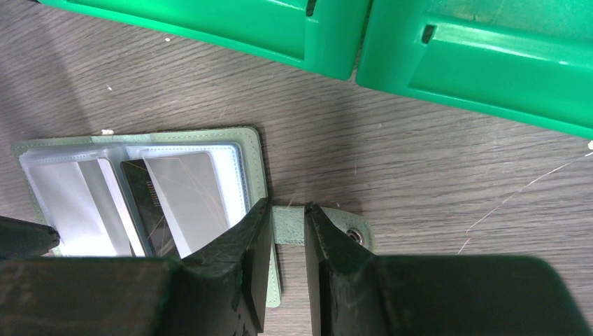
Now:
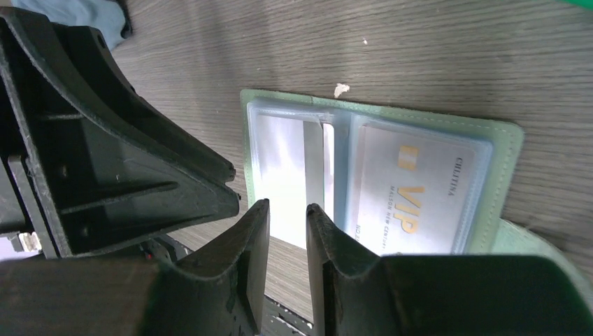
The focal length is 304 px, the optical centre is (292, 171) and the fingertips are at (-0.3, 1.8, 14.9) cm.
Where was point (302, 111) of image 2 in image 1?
[78, 153]
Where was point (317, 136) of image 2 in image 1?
[99, 174]
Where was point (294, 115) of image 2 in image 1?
[70, 159]
